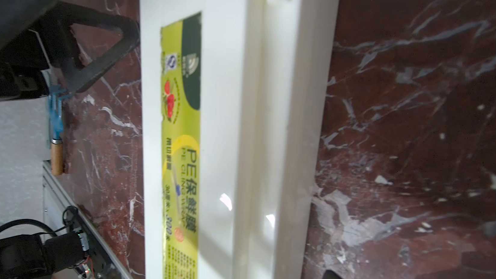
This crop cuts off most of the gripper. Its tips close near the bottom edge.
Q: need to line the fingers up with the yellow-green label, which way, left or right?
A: Left.
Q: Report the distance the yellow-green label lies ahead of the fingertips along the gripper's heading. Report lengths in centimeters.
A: 4.9 centimeters.
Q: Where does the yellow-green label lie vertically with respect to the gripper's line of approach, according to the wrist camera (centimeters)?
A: Up: 9.3 centimeters.
